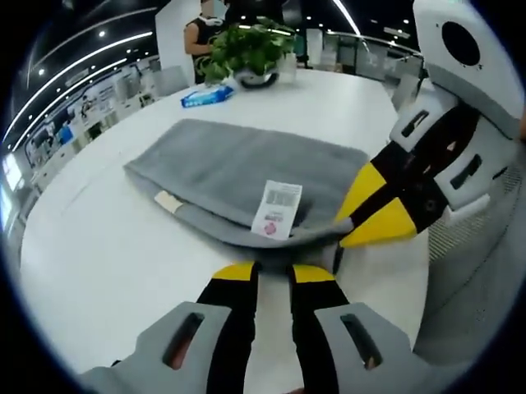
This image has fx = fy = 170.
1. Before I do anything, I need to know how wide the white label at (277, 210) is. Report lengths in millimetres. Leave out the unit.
32
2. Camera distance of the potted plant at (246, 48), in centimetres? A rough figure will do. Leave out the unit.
45
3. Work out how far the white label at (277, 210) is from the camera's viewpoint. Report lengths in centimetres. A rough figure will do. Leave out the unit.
14
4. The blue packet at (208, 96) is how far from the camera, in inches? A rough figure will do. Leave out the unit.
19
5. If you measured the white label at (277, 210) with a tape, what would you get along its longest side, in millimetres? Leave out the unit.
48
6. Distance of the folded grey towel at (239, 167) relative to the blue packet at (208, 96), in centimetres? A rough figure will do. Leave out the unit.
43
